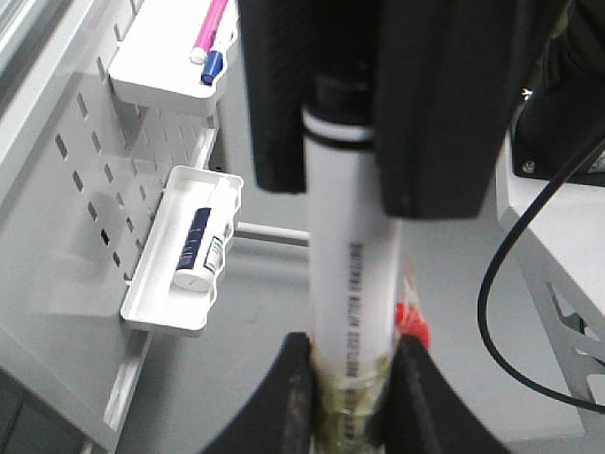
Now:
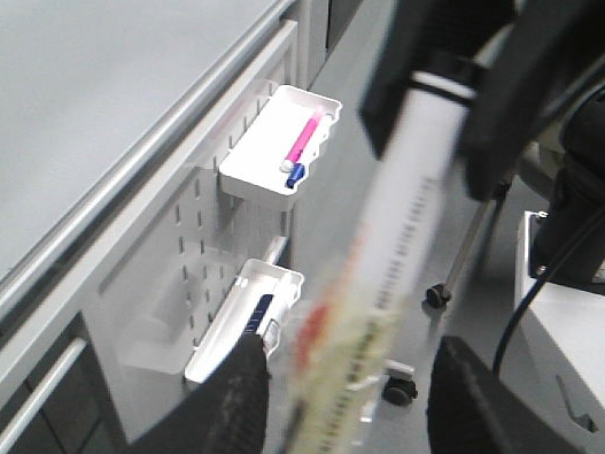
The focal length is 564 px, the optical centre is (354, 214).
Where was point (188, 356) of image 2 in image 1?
[122, 294]
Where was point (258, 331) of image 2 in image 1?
[200, 253]
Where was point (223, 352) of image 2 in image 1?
[162, 280]
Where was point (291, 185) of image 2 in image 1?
[208, 82]
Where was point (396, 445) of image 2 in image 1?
hidden
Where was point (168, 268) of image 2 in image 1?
[67, 212]
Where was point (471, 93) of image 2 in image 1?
moved
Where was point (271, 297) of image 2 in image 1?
[208, 210]
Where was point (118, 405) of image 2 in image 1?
[41, 387]
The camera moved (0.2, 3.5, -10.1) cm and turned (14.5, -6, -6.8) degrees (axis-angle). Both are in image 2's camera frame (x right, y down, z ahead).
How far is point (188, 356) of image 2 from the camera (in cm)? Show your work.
Match in image 1: (122, 294)
Lens distortion: small
Corrected for the turn = (122, 294) rotated by (-14.5, 6, 6.8) degrees = (160, 416)
Parallax in y = 416 − 356 = 60 px
Pixels from centre = 416 − 214 = 202 px
Depth = (focal length × move down − pixels from centre × move ahead) ÷ parallax = (564 × 3.5 − 202 × (-10.1)) ÷ 60 = (1974 − (-2040.2)) ÷ 60 = 4014.2 ÷ 60 = 66.9 cm
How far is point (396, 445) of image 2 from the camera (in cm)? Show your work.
Match in image 1: hidden, so can't triangulate
Estimated depth ≈ 115.5 cm
